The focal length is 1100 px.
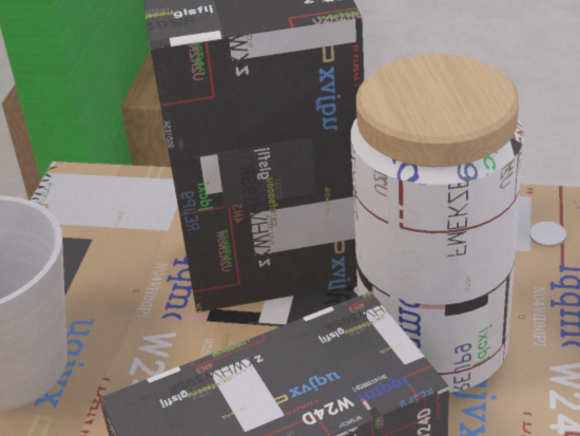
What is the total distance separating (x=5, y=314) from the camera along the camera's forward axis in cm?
49.1

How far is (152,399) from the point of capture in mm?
438

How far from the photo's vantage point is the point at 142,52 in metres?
1.823

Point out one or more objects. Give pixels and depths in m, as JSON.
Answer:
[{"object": "jar", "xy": [440, 206], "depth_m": 0.449}, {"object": "box", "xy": [287, 432], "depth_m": 0.419}]

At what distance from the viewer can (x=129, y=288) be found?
0.603m

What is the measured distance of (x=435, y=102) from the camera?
452mm

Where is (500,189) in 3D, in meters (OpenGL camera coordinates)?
(0.087, 0.012, -0.454)

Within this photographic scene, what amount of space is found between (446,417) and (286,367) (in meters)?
0.068

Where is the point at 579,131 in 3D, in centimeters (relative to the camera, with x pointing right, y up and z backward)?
(51.9, 15.5, -195.9)

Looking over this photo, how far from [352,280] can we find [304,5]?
0.158m

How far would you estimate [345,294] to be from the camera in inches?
23.09

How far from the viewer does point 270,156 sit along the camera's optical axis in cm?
52.9

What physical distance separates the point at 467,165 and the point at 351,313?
0.081 metres

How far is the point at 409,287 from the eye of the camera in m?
0.481
